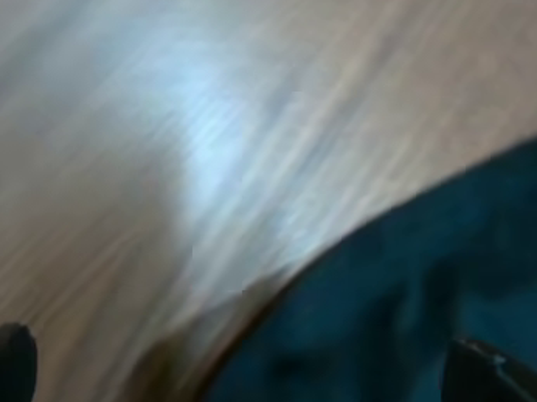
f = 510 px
> So how far away from us is the dark cloth @ 522,283 in this picture in millimetres?
about 227 mm
> In the photo, does the dark cloth @ 522,283 appear to the left of the hand? Reply YES or NO.
NO
